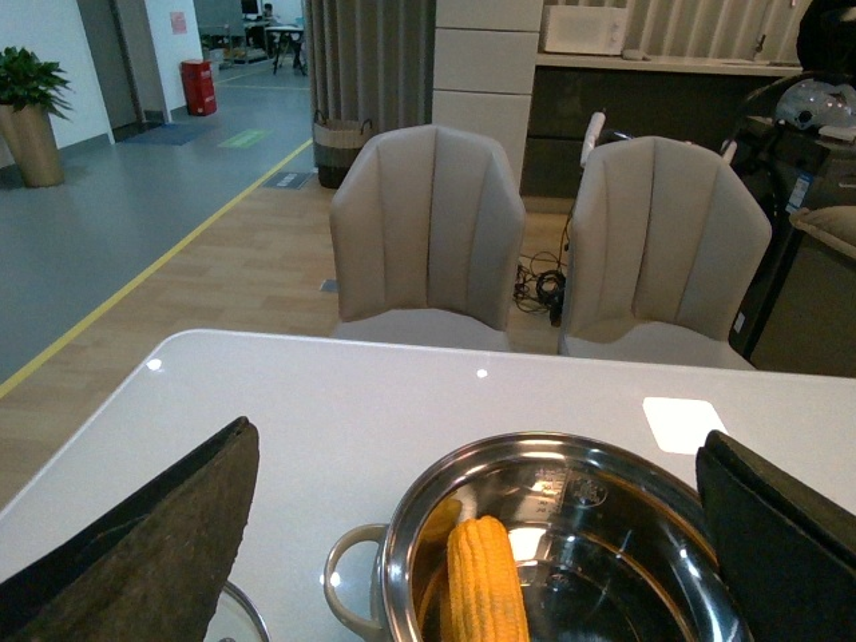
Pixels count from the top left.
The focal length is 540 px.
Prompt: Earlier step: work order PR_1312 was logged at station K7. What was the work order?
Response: The work order was PR_1312.

Prompt: gripper to the corn near [483, 590] move?? left right up down fwd back
[cm]
Response: right by 3 centimetres, down by 25 centimetres, forward by 14 centimetres

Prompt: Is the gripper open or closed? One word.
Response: Open

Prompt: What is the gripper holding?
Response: Nothing

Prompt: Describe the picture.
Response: Two dark gripper fingers reach over a white table with a shiny metal pot containing a yellow corn cob, with two beige chairs and an office-like room behind.

